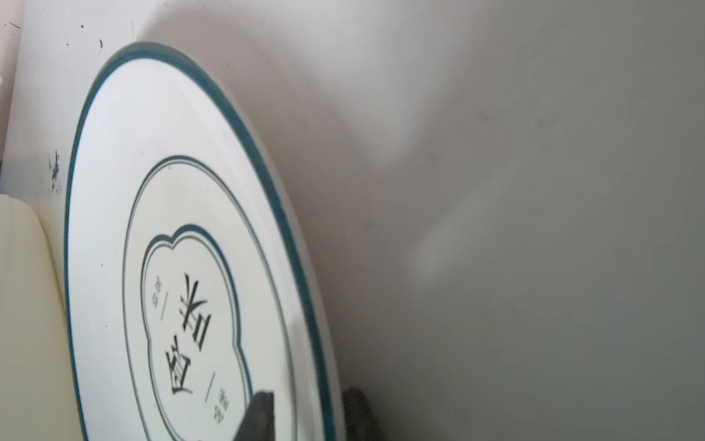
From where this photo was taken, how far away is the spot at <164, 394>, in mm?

162 millimeters

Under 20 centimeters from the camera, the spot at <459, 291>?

Yep

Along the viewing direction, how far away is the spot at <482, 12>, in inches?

2.8 inches

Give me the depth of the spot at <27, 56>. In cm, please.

29.6 centimeters

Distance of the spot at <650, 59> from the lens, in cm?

5.8 centimeters

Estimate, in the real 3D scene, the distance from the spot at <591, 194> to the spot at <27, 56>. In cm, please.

38.7 centimeters

